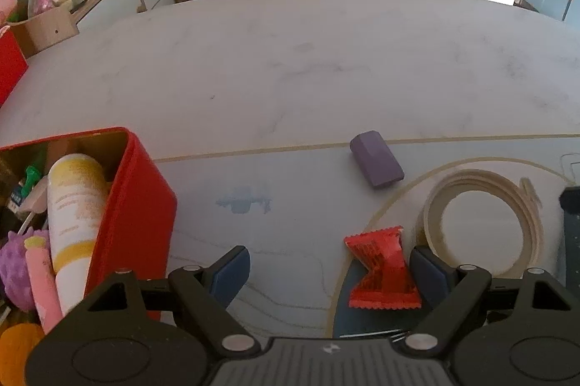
Prompt: Give me the longest visible dimension of the purple block at (374, 156). No need to be exact.
Response: 0.04 m.

Prompt: Which is at less depth: the red packet or the tape roll at (522, 200)?
Response: The red packet is the nearer one.

Prompt: distance from the purple block at (374, 156) to the tape roll at (522, 200)? No need to be exact.
Response: Estimated: 0.10 m.

Prompt: Tell me the distance between the camera and the purple block at (374, 156). No need to be exact.
Response: It's roughly 0.19 m from the lens.

